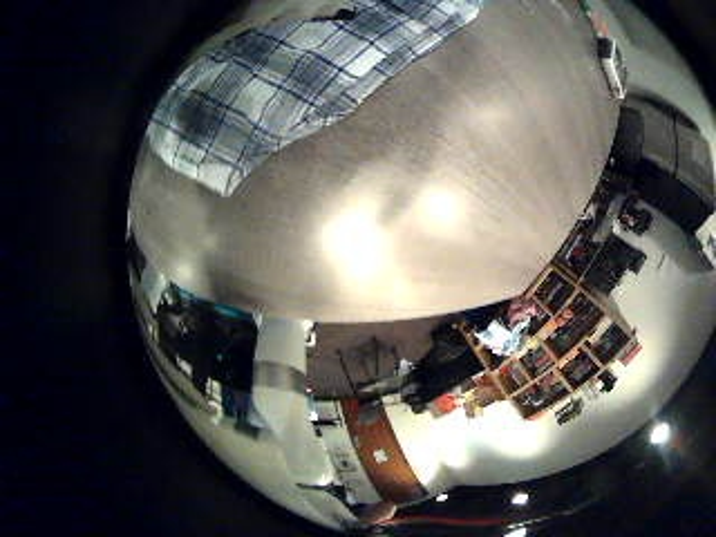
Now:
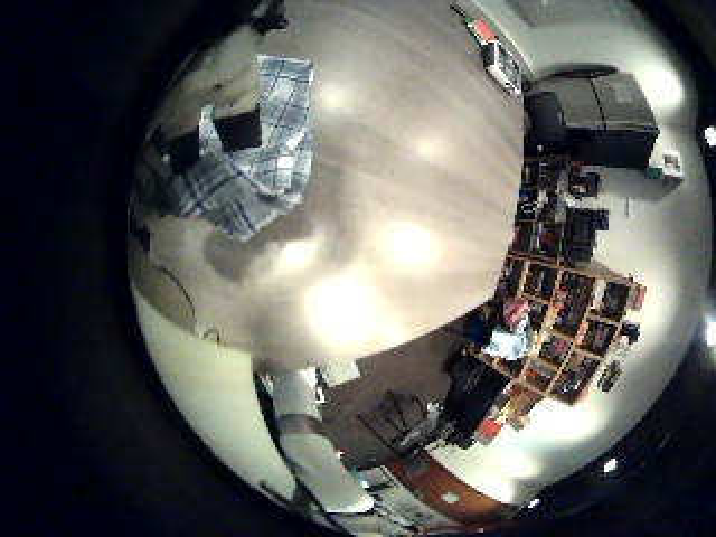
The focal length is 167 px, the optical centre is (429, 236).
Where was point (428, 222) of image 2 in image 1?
[508, 193]
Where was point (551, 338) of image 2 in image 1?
[538, 348]
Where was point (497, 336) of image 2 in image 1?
[495, 327]
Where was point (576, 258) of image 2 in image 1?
[596, 285]
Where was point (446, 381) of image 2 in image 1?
[427, 344]
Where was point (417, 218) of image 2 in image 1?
[500, 183]
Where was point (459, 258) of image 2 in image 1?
[516, 246]
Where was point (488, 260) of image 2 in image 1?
[537, 258]
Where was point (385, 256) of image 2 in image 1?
[449, 217]
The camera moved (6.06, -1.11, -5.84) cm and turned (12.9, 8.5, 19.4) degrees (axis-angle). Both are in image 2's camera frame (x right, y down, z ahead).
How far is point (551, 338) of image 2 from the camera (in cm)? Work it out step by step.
Match in image 1: (538, 348)
Lens distortion: too large to triangulate
Depth by eye: about 140.7 cm
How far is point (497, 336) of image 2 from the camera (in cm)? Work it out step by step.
Match in image 1: (495, 327)
Lens distortion: too large to triangulate
Depth by eye: about 106.3 cm
